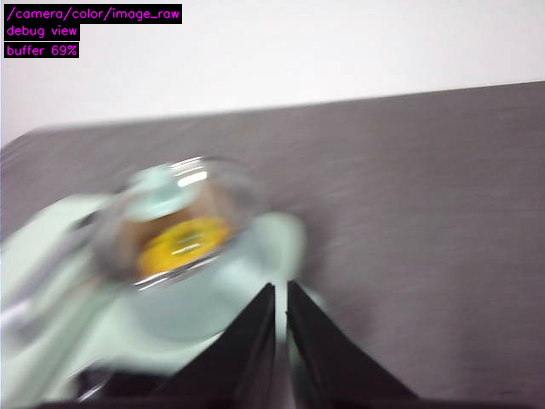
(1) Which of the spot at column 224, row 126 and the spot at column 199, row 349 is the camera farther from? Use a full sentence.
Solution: In terms of distance to the camera, between the spot at column 224, row 126 and the spot at column 199, row 349 the larger belongs to the spot at column 224, row 126.
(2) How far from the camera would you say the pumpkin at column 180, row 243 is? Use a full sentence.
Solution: The pumpkin at column 180, row 243 sits 37.3 cm from the camera.
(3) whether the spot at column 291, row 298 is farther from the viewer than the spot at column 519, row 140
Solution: no
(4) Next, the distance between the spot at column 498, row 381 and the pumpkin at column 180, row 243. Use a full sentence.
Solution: As the crow flies, the spot at column 498, row 381 to the pumpkin at column 180, row 243 is 30.3 cm.
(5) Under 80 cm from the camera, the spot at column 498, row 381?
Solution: yes
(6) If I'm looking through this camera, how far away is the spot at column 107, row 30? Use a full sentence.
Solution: In this image, the depth of the spot at column 107, row 30 is roughly 76.2 cm.
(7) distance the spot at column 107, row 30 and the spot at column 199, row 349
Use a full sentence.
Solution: A straight line from the spot at column 107, row 30 to the spot at column 199, row 349 would be 68.6 cm long.
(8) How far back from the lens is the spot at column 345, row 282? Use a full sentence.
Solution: In camera coordinates, the spot at column 345, row 282 has a depth of 42.6 cm.
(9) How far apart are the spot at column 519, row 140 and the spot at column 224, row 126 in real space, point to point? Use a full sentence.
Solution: The 3D distance between the spot at column 519, row 140 and the spot at column 224, row 126 comes to 50.7 cm.
